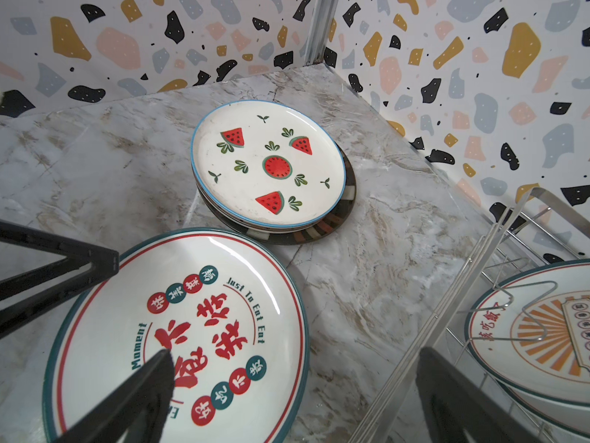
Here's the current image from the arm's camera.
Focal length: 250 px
**Question:** Are the gripper fingertips closer than 400 mm to the watermelon-printed round plate at (266, 157)?
**Answer:** yes

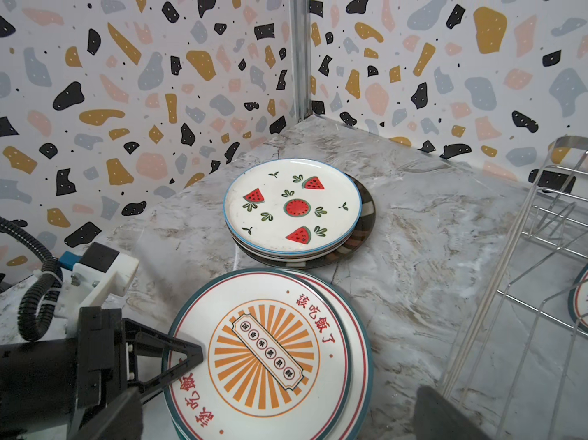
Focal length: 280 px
**Question:** Are the gripper fingertips closer than 200 mm to the dish rack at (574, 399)?
**Answer:** no

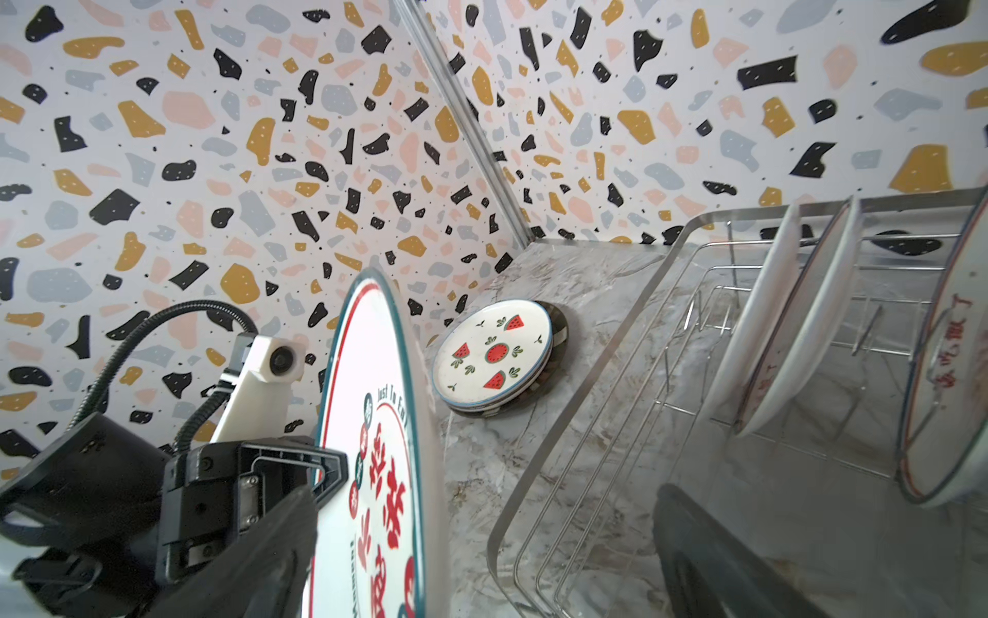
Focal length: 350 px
**Question:** Are the gripper fingertips closer than 100 mm to the dish rack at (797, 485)?
**Answer:** no

